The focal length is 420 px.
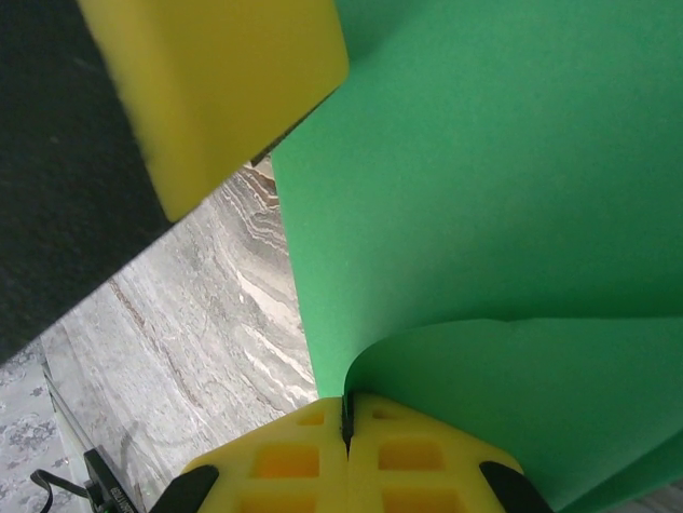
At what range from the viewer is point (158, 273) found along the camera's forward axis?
171 mm

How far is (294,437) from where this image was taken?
0.072 metres

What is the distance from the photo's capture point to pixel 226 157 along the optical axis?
0.145 ft

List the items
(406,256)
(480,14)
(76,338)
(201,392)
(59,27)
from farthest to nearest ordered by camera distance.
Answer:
(76,338)
(201,392)
(406,256)
(480,14)
(59,27)

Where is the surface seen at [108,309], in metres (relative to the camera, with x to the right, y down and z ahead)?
(-0.135, 0.031, 0.242)

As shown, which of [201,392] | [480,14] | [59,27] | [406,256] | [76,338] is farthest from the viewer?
[76,338]

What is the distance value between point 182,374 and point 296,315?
9.8 centimetres

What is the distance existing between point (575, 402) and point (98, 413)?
0.385 m

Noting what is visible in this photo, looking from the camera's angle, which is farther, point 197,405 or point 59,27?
point 197,405

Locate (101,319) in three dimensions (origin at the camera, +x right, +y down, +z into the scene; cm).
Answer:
(-14.8, 3.9, 25.8)

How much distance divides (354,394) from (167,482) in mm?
213

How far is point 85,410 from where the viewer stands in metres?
0.394

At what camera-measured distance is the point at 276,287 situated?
0.368 feet

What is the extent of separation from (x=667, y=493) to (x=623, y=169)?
0.044 m

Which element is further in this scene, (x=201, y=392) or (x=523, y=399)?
(x=201, y=392)

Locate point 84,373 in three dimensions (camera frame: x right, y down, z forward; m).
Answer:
(-0.215, 0.098, 0.350)

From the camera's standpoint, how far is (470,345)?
0.238 ft

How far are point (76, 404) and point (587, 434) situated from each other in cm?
49.5

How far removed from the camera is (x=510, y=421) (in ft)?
0.234

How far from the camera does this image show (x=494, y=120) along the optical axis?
60 mm

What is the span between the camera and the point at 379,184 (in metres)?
0.078

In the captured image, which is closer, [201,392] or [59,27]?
[59,27]

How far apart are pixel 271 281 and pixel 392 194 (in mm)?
49
